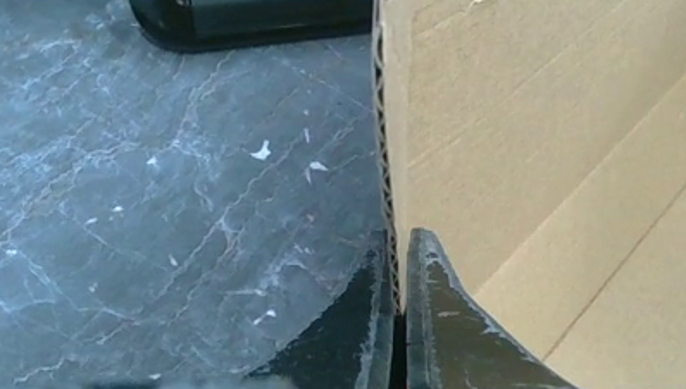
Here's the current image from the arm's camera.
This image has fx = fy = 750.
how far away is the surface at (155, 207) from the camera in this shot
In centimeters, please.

About 31.1 cm

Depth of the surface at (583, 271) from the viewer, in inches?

About 12.4 in

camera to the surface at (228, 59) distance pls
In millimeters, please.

About 357 mm

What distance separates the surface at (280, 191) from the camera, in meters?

About 0.324 m

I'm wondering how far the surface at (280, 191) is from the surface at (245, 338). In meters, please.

About 0.067 m

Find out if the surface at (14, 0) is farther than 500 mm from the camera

No

